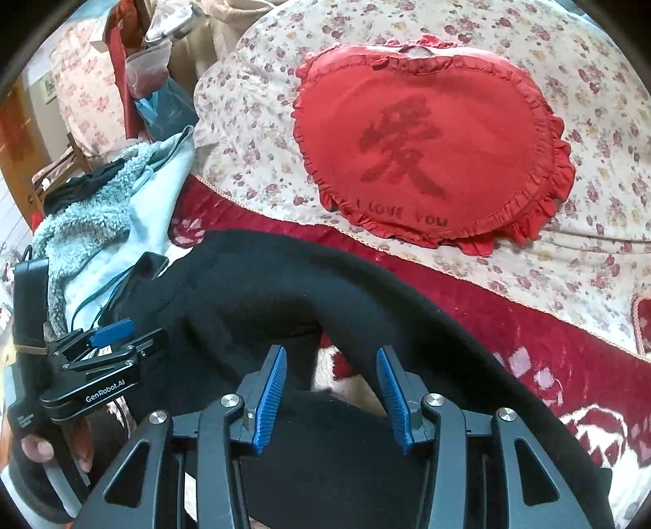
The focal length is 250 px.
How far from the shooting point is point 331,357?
203 millimetres

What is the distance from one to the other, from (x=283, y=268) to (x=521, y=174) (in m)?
0.300

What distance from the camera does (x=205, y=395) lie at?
0.178 metres

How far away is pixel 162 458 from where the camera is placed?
0.047m

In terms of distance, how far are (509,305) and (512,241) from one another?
6.44 inches

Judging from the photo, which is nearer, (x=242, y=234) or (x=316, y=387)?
(x=316, y=387)

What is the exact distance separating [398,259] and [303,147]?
9.09 inches

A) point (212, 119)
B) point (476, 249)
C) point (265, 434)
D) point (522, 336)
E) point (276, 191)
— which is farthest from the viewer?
point (212, 119)

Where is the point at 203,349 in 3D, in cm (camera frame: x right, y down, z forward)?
(-10.6, 5.1, 19.0)

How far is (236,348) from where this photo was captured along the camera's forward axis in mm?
191

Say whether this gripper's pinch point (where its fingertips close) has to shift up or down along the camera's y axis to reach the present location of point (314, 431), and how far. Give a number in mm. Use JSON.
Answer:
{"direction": "down", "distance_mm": 63}

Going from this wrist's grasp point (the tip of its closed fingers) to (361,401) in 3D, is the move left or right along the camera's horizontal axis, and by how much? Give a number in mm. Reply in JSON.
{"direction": "right", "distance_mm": 24}

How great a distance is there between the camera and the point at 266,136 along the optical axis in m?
0.474

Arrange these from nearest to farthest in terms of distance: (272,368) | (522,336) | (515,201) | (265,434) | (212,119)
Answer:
(265,434)
(272,368)
(522,336)
(515,201)
(212,119)

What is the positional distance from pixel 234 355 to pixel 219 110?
2.340 feet

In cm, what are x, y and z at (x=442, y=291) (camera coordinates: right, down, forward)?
(11.6, 0.3, 23.6)

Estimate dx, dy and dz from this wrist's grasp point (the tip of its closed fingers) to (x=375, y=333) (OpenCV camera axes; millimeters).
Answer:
(32, -6, 41)

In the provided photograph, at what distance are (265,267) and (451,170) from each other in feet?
0.793

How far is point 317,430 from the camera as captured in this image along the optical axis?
0.156 meters

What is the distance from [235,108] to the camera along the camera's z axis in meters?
0.499

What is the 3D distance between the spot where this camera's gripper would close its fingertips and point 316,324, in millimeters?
64

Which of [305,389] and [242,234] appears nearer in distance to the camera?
[305,389]

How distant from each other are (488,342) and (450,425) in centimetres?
16.8

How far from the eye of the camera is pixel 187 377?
187 millimetres

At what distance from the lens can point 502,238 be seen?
31.4 cm

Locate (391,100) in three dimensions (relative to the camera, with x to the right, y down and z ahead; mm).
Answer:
(76, -227, 232)
